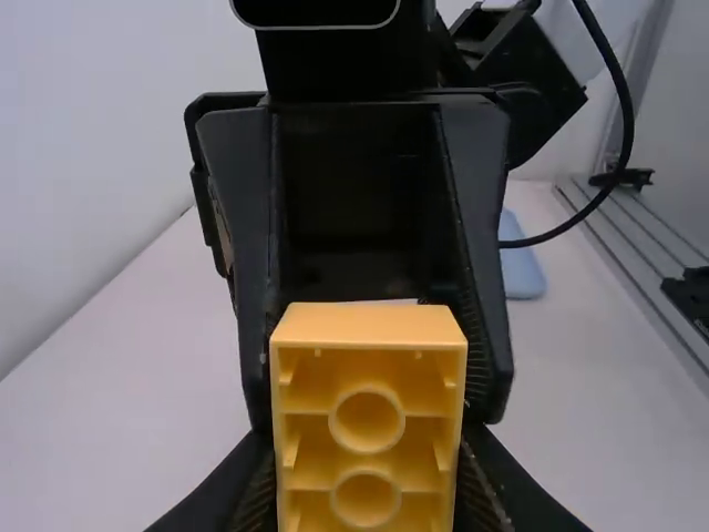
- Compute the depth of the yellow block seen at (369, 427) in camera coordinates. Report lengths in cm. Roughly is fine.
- That's 8 cm.
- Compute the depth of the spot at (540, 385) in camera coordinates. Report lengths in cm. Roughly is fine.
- That's 42 cm.
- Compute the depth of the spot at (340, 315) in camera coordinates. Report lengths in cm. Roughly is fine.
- That's 8 cm.
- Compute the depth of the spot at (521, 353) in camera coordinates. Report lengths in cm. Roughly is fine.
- That's 46 cm.
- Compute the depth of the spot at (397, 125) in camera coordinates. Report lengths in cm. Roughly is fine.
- That's 13 cm.
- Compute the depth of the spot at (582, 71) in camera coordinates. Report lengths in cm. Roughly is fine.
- That's 21 cm.
